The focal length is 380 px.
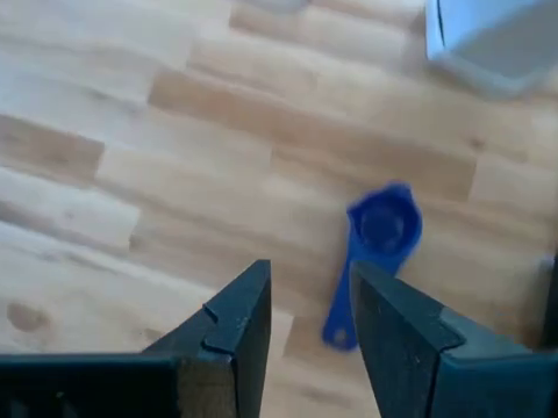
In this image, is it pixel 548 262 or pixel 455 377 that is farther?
pixel 548 262

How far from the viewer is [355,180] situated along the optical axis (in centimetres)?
31.7

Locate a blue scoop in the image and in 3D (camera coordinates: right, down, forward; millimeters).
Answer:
(377, 251), at (75, 32, 286)

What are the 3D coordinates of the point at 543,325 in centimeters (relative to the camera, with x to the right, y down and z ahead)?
(20.4, 9.0, 28.7)

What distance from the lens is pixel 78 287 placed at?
29.9 cm

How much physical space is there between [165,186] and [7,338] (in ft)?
0.559

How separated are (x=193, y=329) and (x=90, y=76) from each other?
34.0 cm

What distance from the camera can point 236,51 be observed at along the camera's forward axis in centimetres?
33.9

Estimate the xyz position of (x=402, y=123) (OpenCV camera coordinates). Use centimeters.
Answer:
(10.7, -7.4, 32.6)

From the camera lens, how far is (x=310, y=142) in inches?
12.71

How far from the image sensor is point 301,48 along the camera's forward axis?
0.340 meters

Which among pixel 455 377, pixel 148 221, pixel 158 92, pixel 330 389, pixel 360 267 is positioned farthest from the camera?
pixel 158 92

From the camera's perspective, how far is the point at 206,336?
62mm

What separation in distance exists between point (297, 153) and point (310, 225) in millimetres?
63

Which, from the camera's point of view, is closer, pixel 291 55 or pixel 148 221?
pixel 148 221

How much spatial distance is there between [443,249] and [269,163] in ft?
0.525

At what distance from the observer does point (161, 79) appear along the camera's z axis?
33.4 centimetres

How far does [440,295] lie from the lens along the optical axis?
299 mm
